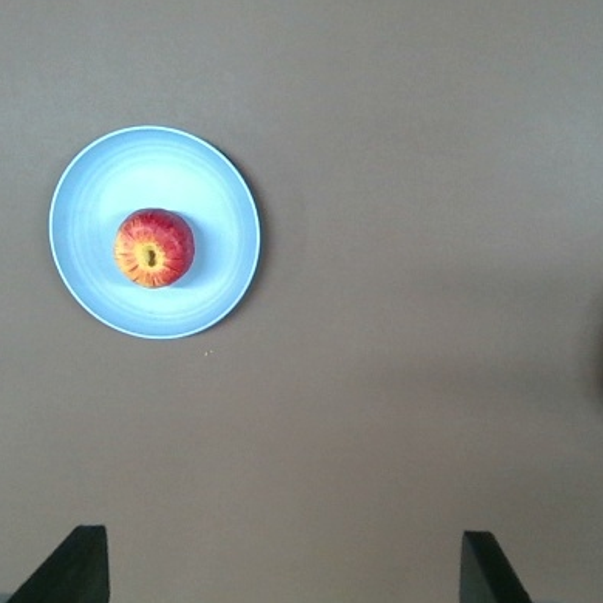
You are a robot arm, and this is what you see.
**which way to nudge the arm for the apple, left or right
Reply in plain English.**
Looks like left.

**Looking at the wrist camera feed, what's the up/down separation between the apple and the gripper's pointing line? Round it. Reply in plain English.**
I'd say 0.12 meters up.

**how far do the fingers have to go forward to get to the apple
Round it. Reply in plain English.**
0.37 meters forward.

